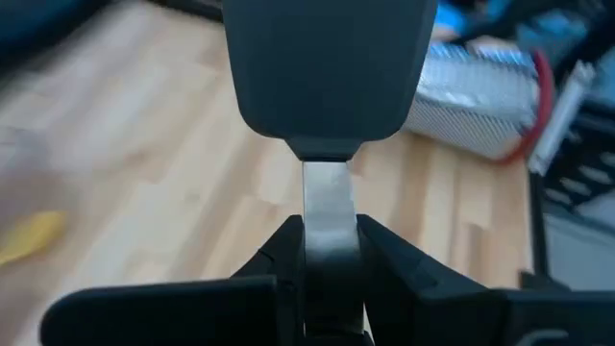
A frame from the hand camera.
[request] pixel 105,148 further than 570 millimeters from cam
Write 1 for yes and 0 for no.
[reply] 0
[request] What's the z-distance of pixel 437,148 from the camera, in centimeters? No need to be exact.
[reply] That's 45 centimeters.
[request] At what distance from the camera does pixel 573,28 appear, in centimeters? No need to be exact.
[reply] Its depth is about 40 centimeters.
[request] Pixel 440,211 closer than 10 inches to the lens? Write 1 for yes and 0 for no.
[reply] 0
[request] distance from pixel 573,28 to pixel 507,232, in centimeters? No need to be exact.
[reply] Around 28 centimeters.
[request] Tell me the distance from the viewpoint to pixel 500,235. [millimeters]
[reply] Estimated at 392 millimeters.
